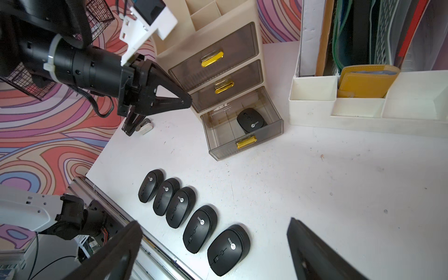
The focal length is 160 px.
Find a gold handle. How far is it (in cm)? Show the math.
Location: (243, 143)
Endpoints: (237, 146), (256, 138)
Span in pixels = √((256 − 237)² + (146 − 138)²) = 21 px
True span ≈ 5.1 cm
Depth = focal length × true span / span in pixels = 160 × 5.1 / 21 = 38.9 cm
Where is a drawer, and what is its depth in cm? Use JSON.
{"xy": [235, 49], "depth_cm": 33.0}
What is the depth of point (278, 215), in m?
0.335
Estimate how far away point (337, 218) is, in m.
0.296
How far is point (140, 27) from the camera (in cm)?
20.2
